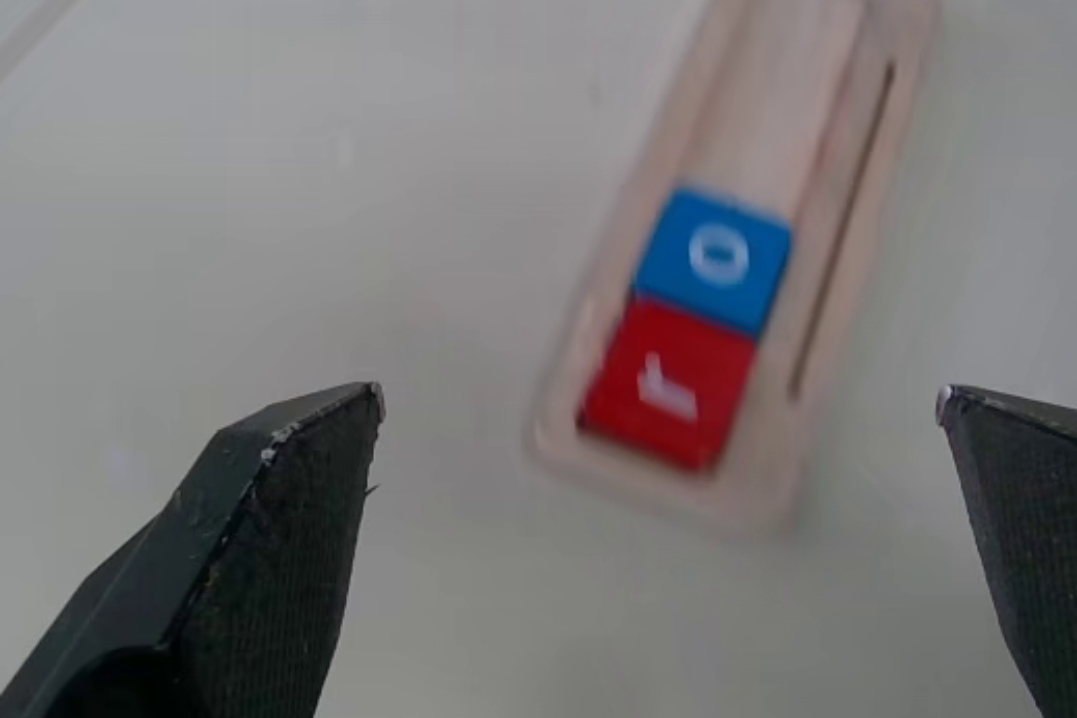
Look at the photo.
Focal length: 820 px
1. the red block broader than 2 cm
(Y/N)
Y.
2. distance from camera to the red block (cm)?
17.9
